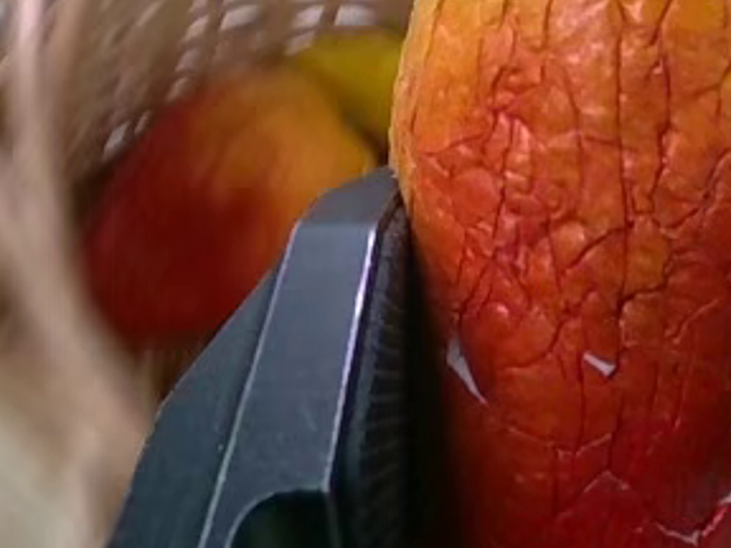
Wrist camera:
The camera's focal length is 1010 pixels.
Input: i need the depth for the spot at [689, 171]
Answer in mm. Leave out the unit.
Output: 72
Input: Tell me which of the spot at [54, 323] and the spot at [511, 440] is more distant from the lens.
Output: spot at [54, 323]
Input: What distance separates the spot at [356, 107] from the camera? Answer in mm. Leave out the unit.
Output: 238
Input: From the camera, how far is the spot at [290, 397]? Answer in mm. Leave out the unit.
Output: 66
